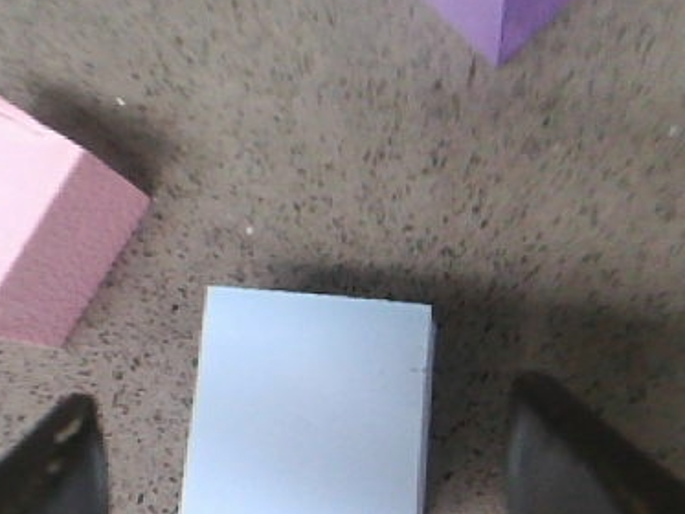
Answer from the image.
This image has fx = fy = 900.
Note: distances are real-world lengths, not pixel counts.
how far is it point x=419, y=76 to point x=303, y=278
Close to 7.9cm.
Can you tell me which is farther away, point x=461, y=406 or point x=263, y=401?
I think point x=461, y=406.
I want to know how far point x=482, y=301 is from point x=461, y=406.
About 3.3cm apart.
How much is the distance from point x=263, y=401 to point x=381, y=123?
11.5cm or so.
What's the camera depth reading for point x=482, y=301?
28.9cm, roughly.
